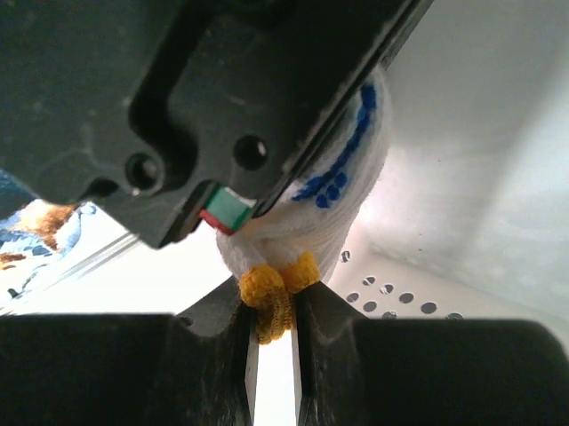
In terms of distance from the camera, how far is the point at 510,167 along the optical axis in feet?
0.42

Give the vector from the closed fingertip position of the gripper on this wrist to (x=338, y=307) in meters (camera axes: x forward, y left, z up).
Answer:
(-0.062, -0.016, -0.004)

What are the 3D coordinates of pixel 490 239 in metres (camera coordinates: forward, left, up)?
(0.155, -0.095, -0.010)

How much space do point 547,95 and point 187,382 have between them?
12.6 cm

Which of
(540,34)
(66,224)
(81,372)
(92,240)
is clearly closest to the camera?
(81,372)

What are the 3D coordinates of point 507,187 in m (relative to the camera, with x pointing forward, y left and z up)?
(0.134, -0.089, 0.011)

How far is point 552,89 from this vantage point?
0.10 m

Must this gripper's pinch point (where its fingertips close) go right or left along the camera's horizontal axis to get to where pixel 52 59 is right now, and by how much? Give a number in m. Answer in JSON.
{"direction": "left", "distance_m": 0.020}

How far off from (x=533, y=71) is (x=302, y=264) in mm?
91

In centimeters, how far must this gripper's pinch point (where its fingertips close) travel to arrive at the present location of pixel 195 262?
55.4

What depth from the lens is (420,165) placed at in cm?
16.3

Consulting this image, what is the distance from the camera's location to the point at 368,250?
0.720ft

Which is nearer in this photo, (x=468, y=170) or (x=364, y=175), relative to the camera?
(x=364, y=175)

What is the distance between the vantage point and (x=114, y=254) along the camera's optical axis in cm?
69.1

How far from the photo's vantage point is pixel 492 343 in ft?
0.11

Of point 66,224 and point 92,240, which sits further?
point 92,240

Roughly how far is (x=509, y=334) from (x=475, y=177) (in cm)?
12.8

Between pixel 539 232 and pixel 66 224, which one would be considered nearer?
pixel 539 232

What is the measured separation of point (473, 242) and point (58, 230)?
2.177ft

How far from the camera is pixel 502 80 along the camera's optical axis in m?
0.11

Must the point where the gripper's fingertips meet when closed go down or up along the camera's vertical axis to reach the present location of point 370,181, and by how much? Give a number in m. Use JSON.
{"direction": "up", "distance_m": 0.029}

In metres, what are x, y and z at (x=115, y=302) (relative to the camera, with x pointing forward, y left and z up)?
(0.634, 0.298, -0.158)

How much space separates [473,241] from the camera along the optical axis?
0.16m

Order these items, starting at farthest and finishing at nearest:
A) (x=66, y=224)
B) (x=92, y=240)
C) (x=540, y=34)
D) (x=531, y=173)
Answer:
(x=92, y=240), (x=66, y=224), (x=531, y=173), (x=540, y=34)

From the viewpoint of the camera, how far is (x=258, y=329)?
0.355 feet

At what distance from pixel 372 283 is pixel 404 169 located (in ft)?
0.23
